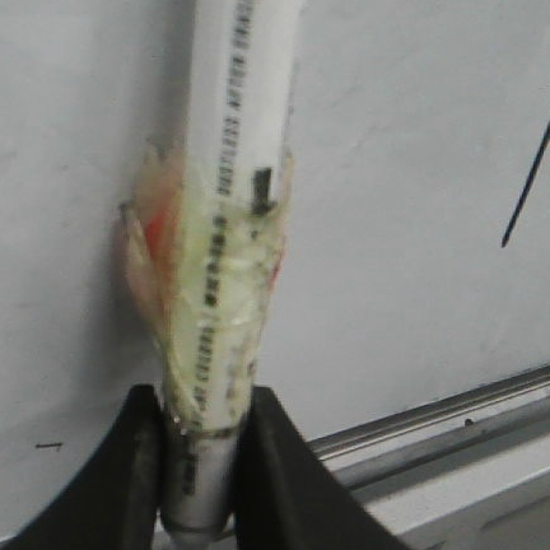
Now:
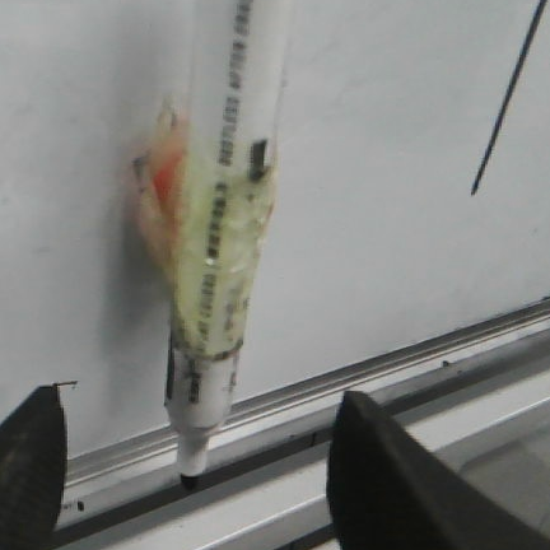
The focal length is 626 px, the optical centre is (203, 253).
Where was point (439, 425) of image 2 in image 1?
[461, 486]
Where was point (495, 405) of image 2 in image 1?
[520, 464]
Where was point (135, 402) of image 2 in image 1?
hidden
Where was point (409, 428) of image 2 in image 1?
[426, 487]
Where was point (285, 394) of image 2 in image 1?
hidden
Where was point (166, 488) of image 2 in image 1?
out of view
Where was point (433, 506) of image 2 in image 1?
on the gripper
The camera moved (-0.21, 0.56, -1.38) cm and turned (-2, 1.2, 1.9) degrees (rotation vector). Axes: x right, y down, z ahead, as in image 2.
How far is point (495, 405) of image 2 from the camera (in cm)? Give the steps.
In image 1: (520, 464)
Lens distortion: small
With the camera's turn undone = (520, 464) rotated by (2, -1.2, -1.9) degrees = (507, 428)
Disparity in y = 428 - 405 = 23 px
Pixels from centre = 428 - 253 = 175 px
Depth = (focal length × move down - pixels from centre × move ahead) / disparity = (626 × 0.56 - 175 × (-1.38)) / 23 = (350.56 - (-241.5)) / 23 = 592.06 / 23 = 25.7 cm
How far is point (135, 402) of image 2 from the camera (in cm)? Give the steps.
In image 1: hidden, so can't triangulate
Depth ≈ 15.8 cm
